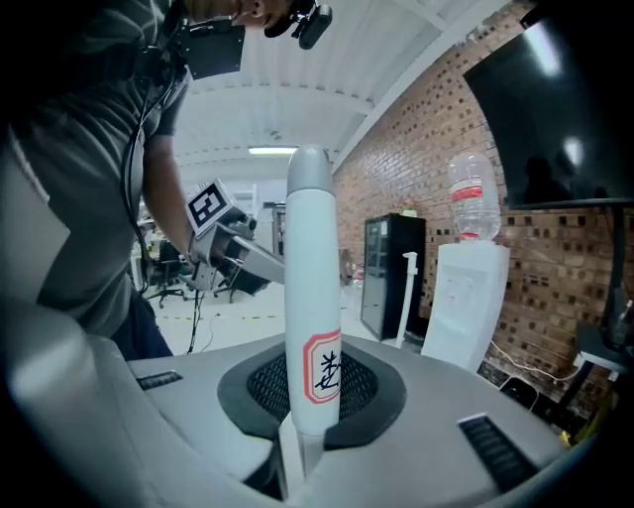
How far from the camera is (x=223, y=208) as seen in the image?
0.18 metres

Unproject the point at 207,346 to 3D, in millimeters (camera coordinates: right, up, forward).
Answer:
(-982, -877, 1031)

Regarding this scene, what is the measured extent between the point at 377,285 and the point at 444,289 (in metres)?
0.61

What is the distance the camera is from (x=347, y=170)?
9.075 feet

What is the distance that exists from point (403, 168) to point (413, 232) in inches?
30.91

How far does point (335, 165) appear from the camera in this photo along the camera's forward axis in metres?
3.43

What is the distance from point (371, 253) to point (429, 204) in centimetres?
69.7

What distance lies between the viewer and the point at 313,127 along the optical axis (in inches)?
96.02

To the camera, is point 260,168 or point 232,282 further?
point 260,168

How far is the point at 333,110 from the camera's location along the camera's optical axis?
6.497 feet

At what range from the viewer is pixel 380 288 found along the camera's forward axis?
47.29 inches

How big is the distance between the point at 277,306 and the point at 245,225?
6.570 feet

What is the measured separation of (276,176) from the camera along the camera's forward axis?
3.74 m

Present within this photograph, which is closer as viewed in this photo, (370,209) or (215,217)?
(215,217)

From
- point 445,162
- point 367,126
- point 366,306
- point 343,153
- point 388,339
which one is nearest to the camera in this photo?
point 445,162

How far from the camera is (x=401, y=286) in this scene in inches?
45.13

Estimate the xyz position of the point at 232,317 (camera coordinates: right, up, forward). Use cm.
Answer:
(-103.5, -83.1, 161.2)

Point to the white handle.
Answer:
(312, 289)
